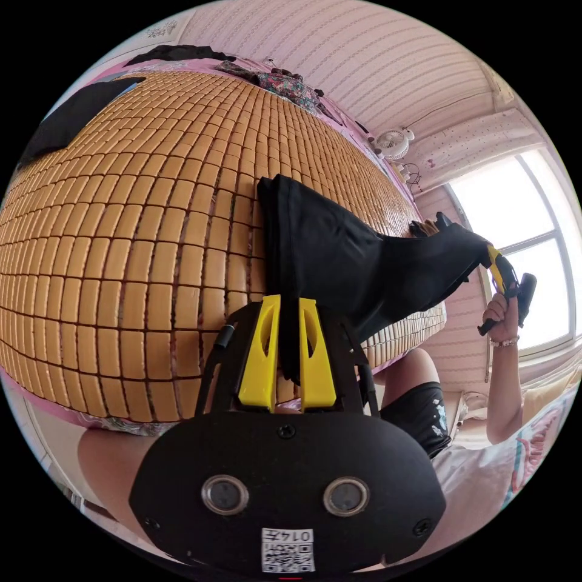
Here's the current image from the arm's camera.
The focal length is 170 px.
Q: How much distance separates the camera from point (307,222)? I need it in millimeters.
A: 212 millimeters.
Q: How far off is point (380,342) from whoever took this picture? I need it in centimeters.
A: 29.6 centimeters.
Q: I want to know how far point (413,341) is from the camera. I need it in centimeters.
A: 42.3 centimeters.
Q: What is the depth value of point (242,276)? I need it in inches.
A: 6.7 inches.
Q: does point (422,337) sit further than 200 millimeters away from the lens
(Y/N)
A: Y.
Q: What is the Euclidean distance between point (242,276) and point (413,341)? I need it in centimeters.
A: 50.4 centimeters.
